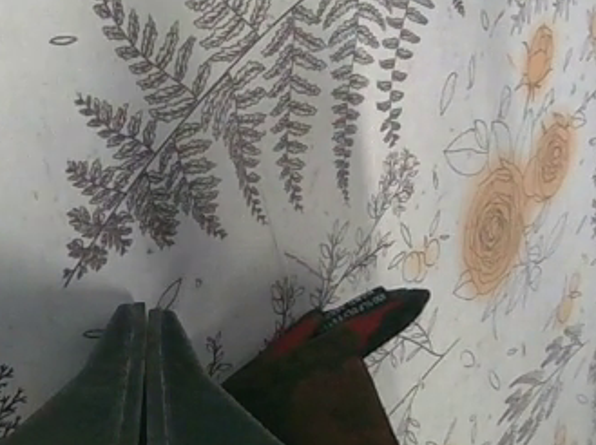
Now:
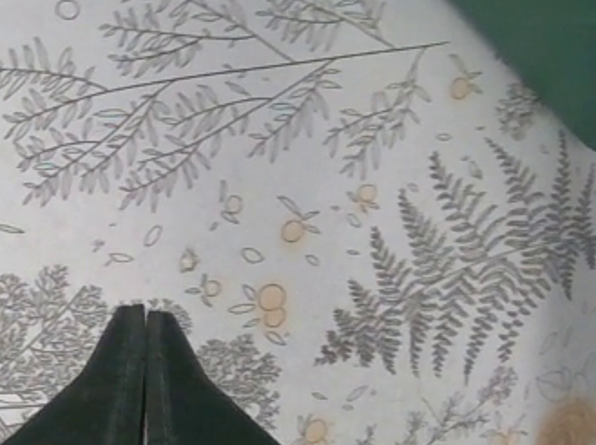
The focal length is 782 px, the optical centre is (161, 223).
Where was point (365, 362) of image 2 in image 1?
[164, 239]
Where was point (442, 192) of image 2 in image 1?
out of view
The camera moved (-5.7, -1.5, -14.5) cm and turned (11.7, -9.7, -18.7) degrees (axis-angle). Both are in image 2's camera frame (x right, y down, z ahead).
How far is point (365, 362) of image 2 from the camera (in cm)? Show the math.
Same point in image 1: (164, 239)
Lens distortion: small
Without the rotation = (164, 239) rotated by (-11.7, 9.7, 18.7) degrees = (265, 423)
Parallax in x = 265 - 365 = -100 px
Pixels from centre = 265 - 161 = 104 px
Depth = (focal length · move right - pixels from centre · move ahead) / parallax = (782 · (-5.7) - 104 · (-14.5)) / (-100) = (-4457.4 - (-1508)) / (-100) = -2949.4 / (-100) = 29.5 cm
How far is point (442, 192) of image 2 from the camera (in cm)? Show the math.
Same point in image 1: out of view, so can't triangulate
Depth ≈ 29.7 cm
